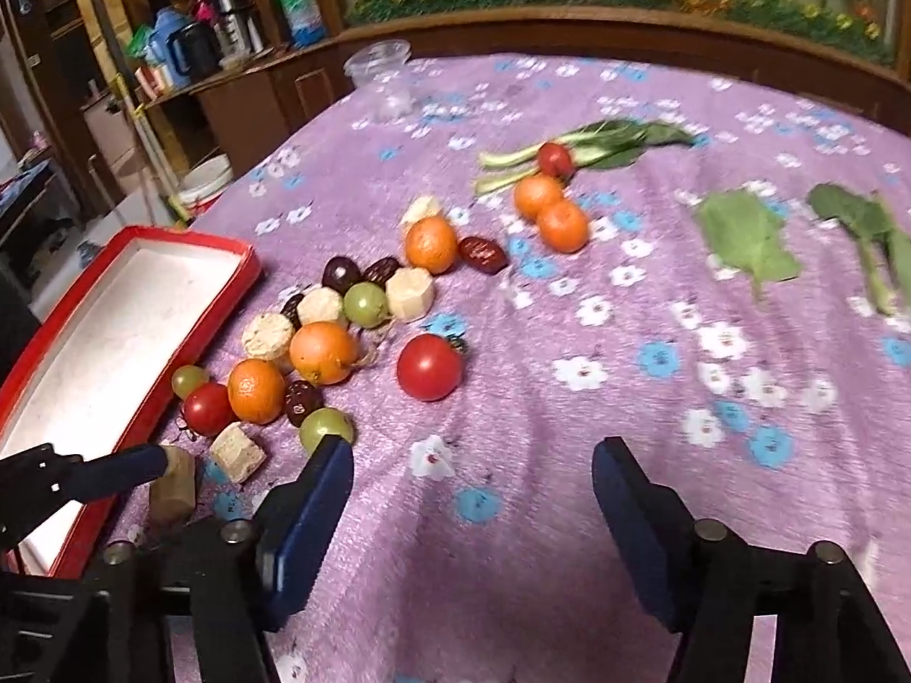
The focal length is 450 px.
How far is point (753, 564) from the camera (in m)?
0.06
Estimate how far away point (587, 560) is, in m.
0.16
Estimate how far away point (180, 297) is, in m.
0.31
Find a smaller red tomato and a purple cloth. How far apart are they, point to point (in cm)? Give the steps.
Smaller red tomato: at (429, 370), depth ≈ 21.0 cm
Purple cloth: at (473, 624), depth ≈ 14.7 cm
Gap in the image plane ≈ 9.9 cm
Depth gap = 21.0 - 14.7 = 6.3 cm
Total distance = sqrt(gap in the image plane^2 + depth gap^2) = sqrt(9.9^2 + 6.3^2) = 11.7 cm
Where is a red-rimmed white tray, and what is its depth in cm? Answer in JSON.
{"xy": [176, 304], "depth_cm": 30.1}
